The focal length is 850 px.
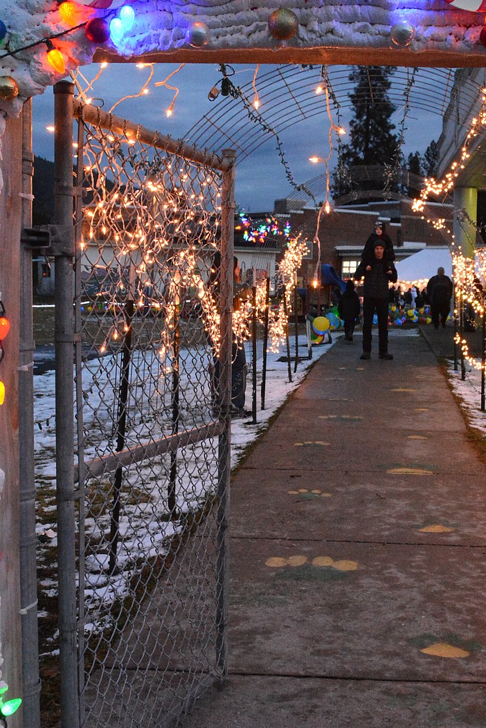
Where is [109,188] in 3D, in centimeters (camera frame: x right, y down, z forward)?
(-43, -57, 287)

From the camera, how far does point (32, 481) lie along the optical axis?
2.47m

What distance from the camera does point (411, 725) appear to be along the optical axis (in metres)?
3.17

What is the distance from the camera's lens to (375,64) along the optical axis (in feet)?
8.26

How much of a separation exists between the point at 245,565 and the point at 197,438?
1923 mm

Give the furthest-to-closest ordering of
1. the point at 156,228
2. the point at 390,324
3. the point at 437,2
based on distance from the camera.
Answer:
the point at 390,324
the point at 156,228
the point at 437,2

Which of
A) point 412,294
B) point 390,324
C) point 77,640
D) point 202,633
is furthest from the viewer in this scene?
point 412,294

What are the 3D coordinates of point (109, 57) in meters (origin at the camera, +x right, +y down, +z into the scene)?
(-0.36, -0.84, 2.44)

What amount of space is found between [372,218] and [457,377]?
105 ft

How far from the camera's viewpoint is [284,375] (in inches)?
541

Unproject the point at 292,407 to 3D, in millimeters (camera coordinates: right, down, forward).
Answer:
(605, 540, 10345)

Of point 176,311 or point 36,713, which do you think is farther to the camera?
point 176,311

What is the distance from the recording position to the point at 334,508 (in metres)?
6.15

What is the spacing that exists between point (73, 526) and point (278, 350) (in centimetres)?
1587

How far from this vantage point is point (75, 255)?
2540 mm

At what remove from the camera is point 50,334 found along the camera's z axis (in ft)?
68.4

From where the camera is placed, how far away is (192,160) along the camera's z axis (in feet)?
10.9

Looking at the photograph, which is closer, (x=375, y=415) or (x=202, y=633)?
(x=202, y=633)

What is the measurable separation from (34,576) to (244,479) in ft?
15.0

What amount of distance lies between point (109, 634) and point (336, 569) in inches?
57.1

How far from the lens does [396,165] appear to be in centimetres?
705

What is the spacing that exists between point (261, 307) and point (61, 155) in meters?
8.44

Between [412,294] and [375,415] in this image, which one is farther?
[412,294]
